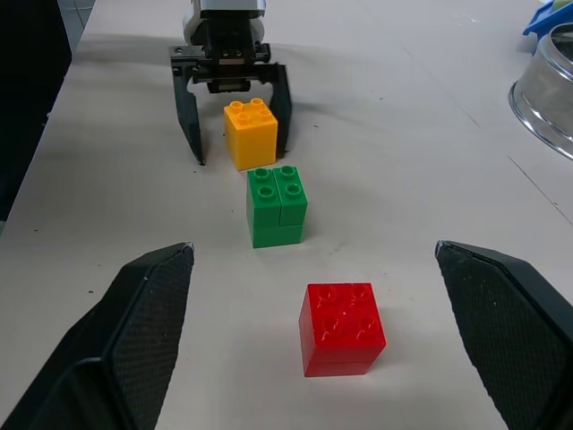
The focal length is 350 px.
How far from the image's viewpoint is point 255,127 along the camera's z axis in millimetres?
240

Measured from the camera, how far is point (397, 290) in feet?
0.661

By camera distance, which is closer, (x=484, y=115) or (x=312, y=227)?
(x=312, y=227)

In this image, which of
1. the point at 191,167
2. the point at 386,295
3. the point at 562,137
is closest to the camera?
the point at 386,295

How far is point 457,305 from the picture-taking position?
0.299 feet

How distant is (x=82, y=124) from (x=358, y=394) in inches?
10.89

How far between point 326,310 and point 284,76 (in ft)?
0.653

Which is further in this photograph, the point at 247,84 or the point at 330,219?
the point at 247,84

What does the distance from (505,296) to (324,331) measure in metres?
0.086

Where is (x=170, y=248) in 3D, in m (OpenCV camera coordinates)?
(-0.029, 0.009, 0.094)

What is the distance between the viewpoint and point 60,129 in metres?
0.275

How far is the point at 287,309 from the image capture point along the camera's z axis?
18.8 cm

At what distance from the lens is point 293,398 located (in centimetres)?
15.8

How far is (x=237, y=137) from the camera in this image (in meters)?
0.239

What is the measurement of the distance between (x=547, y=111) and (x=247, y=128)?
0.291m

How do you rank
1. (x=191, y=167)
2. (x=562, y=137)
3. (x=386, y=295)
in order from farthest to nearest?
(x=562, y=137) > (x=191, y=167) > (x=386, y=295)

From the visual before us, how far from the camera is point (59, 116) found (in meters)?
0.287

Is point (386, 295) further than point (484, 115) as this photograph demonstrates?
No

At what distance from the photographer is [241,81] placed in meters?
0.288

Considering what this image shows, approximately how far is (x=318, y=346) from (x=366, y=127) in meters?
0.221

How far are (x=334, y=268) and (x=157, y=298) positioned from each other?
0.485 feet

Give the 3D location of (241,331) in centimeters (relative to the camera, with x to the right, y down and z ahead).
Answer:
(-2.0, 5.8, 17.7)

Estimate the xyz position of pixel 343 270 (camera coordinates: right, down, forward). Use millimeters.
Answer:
(36, 33, 208)
